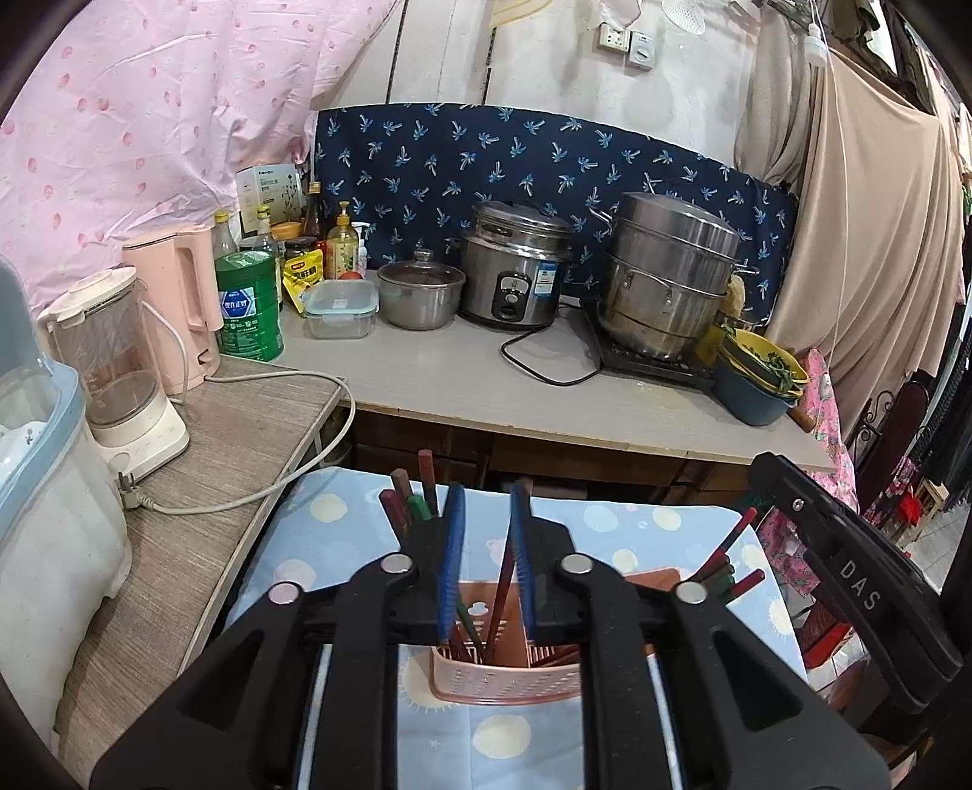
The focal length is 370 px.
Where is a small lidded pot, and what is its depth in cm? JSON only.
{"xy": [420, 292], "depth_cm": 71.7}
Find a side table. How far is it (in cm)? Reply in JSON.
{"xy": [201, 480], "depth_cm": 32.9}
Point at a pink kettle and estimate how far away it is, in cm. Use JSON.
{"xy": [177, 298], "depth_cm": 37.5}
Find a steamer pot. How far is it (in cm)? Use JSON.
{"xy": [669, 274], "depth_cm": 62.4}
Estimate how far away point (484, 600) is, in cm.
23.8
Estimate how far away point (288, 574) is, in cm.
32.8
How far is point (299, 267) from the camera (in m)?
0.742
